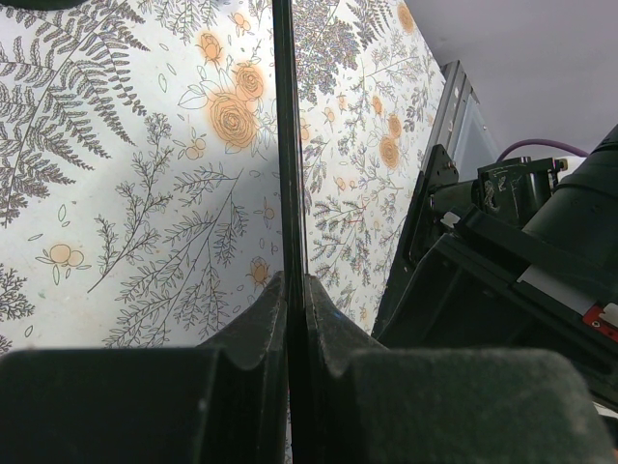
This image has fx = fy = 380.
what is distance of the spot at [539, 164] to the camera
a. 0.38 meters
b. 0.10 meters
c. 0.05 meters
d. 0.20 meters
a.
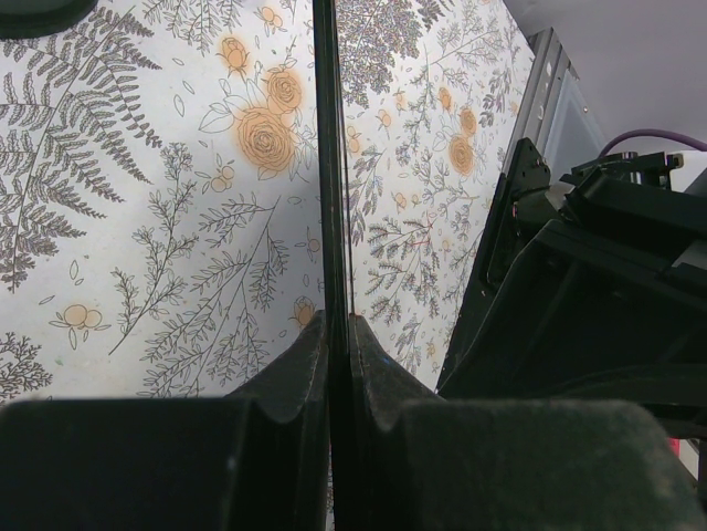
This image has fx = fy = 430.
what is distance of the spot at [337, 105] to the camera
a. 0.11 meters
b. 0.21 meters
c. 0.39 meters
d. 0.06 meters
a.
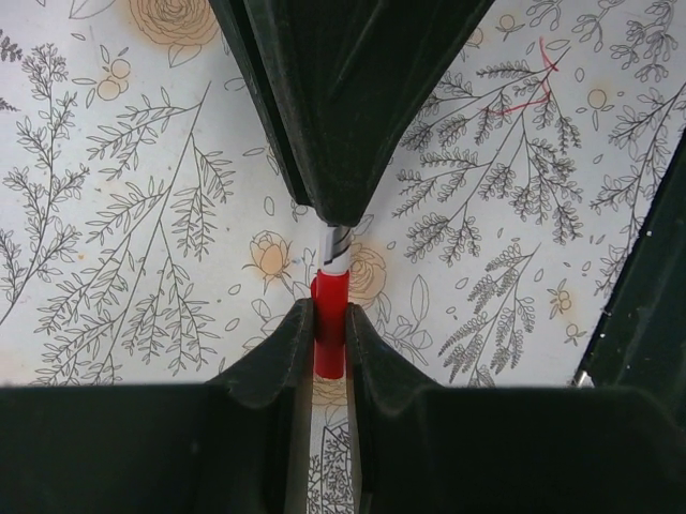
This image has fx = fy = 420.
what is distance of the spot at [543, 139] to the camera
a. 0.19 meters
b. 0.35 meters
a.
